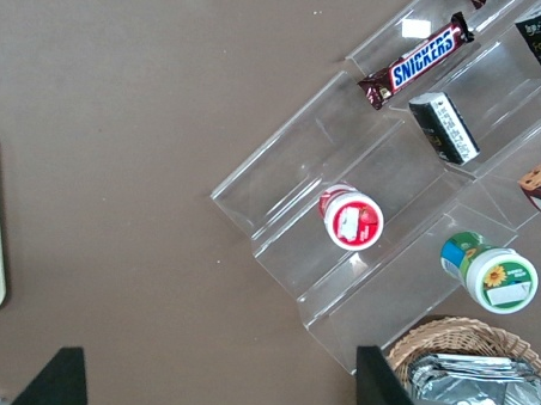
[request] Tell me the distance from the viewpoint to pixel (530, 286). Answer in inches.
[reply] 14.7 inches
[request] how far away is pixel (41, 17) from pixel (530, 286)
Answer in inches.
[reply] 22.9 inches
[request] How far away does pixel (289, 83) sit from the point where this was shot? Answer in inches.
[reply] 22.7 inches
[request] Tell me the distance between pixel (427, 4) and pixel (289, 83). Answer in inches.
[reply] 7.3 inches
[request] Given 50 inches, is pixel (135, 78) nearer the camera than that? (Y/N)
[reply] Y
